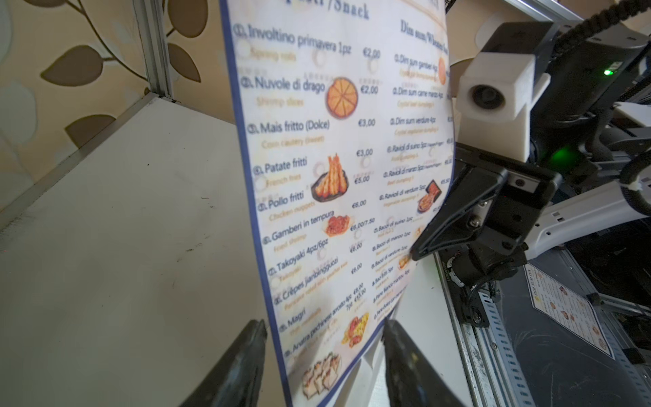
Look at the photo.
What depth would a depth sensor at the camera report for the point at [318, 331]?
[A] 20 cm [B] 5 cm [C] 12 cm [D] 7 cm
C
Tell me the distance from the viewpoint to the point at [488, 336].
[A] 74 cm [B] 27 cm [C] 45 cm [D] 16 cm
C
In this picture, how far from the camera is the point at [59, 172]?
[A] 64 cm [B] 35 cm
B
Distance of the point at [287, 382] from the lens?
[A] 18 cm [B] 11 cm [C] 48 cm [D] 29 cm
B
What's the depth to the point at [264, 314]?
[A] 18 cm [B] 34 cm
B
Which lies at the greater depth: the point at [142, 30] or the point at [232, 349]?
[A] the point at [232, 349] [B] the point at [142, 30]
B
